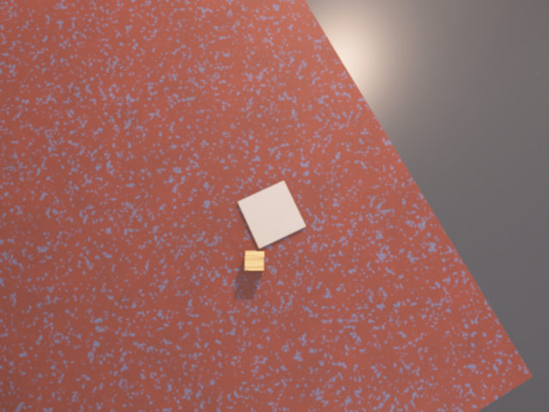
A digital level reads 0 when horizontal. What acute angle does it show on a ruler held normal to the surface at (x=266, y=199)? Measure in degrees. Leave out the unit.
90
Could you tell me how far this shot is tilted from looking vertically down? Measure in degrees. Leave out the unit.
8
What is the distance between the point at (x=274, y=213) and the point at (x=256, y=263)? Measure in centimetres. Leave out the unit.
10.4
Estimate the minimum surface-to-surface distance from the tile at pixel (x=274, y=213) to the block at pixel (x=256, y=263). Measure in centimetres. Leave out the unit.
0.6
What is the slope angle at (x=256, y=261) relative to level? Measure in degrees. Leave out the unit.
0
